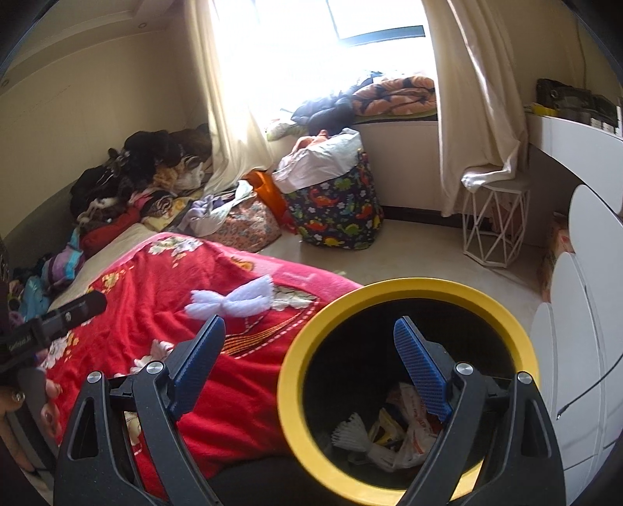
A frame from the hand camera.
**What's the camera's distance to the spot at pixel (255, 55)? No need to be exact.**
Approx. 1539 millimeters.

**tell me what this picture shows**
it's a wide-angle view of a cluttered bedroom with a red floral blanket, piles of clothes, a bright window and a yellow-rimmed bin, with black and blue gripper fingers in front.

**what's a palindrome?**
it's a word or phrase that reads the same forwards and backwards, like "level".

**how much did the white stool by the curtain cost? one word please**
unknown

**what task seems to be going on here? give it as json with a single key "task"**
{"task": "tidying up by putting rubbish into a container"}

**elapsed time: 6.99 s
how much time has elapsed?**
6.99 seconds

